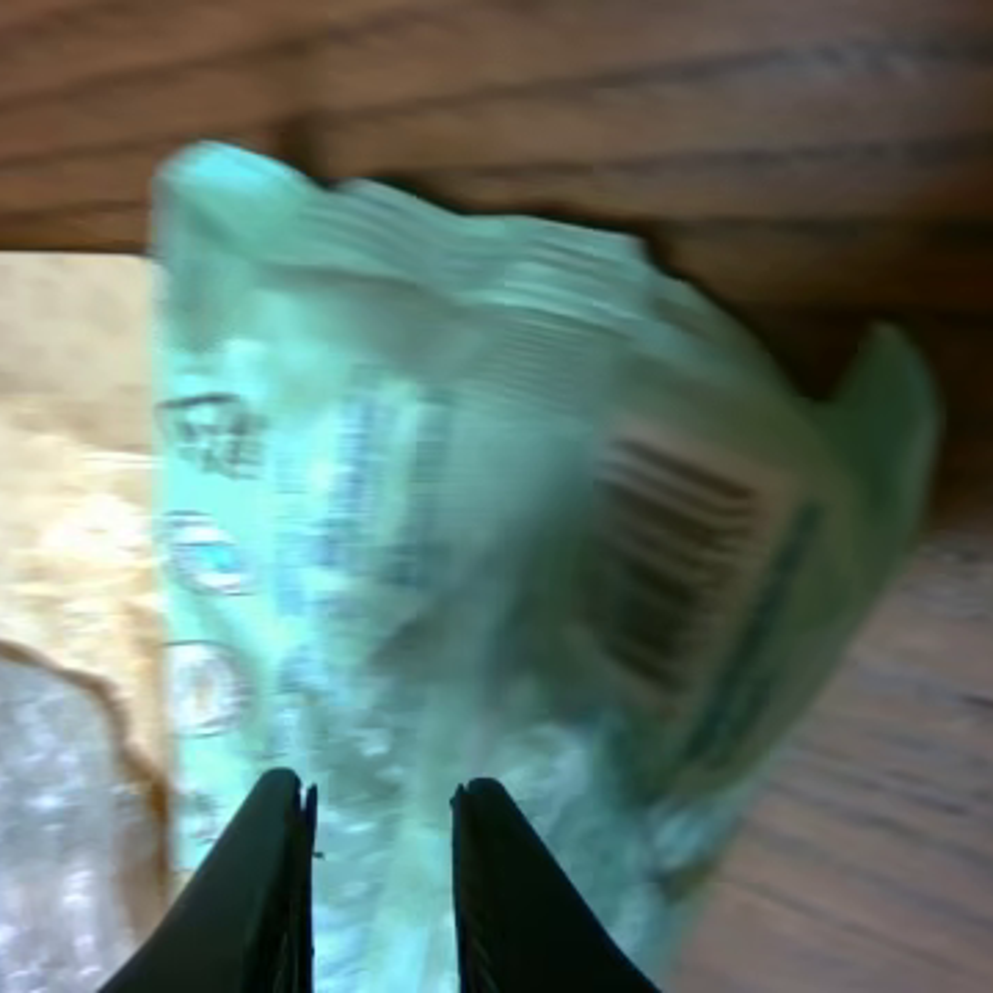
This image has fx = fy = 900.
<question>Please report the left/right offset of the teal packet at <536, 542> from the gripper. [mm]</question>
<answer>Right 13 millimetres</answer>
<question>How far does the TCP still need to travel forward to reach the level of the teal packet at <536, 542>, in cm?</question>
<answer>About 1.0 centimetres</answer>
